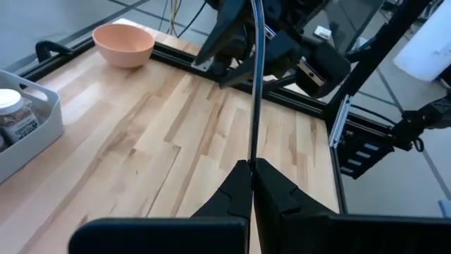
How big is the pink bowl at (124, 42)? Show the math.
Physical size: about 13.9 cm
Edge pixels: (96, 45), (153, 45)
Size in pixels = 153 - 96 = 57 px
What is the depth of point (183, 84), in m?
0.64
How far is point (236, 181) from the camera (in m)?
0.08
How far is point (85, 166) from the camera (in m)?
0.40
